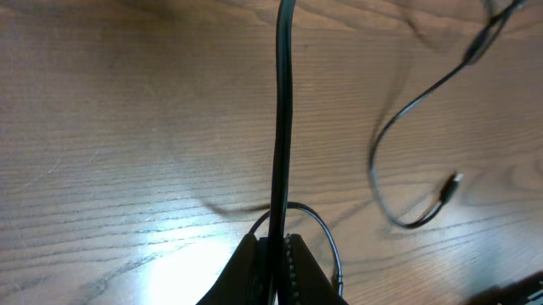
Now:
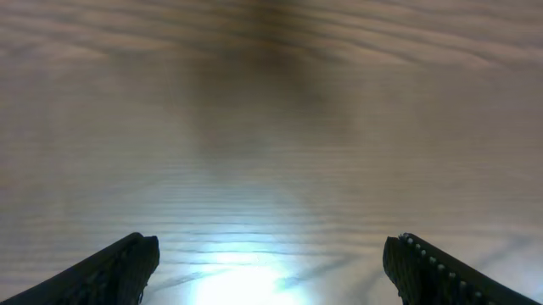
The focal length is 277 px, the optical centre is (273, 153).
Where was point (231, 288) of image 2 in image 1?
[194, 261]
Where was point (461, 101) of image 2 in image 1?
[395, 65]
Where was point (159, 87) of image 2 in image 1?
[88, 52]
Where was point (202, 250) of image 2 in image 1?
[161, 228]
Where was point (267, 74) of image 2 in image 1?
[215, 38]
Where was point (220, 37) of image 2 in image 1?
out of view
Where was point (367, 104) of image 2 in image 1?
[315, 70]
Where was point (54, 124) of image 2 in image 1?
out of view
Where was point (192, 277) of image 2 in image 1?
[152, 257]
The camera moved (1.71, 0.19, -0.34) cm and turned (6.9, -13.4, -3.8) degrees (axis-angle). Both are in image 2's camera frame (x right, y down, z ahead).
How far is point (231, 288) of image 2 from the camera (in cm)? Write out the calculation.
Match in image 1: (194, 261)
Lens distortion: small
With the camera's turn undone = (194, 261) rotated by (-6.9, 13.4, 3.8) degrees = (250, 293)
Parallax in x = 250 − 231 = 19 px
Pixels from centre = 250 − 273 = -23 px
Depth = (focal length × move right − pixels from centre × move ahead) ÷ parallax = (277 × 1.71 − (-23) × (-0.34)) ÷ 19 = (473.67 − 7.82) ÷ 19 = 465.85 ÷ 19 = 24.5 cm
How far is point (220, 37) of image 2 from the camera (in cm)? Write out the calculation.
Match in image 1: out of view, so can't triangulate
Estimated depth ≈ 23.6 cm
